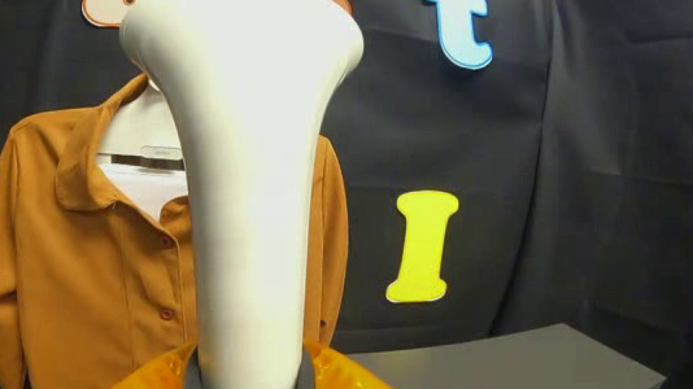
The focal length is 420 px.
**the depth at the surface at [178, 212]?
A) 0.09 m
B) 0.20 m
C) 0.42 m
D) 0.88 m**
C)

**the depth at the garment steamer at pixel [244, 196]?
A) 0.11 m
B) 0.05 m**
A)

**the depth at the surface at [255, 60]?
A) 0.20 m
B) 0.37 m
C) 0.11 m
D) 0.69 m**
C)

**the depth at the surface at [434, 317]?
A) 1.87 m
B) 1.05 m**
B)

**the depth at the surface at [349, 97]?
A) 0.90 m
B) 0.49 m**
A)

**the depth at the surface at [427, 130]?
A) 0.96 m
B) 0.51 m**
A)

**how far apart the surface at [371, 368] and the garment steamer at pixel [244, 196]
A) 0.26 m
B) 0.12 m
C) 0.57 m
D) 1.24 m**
C)

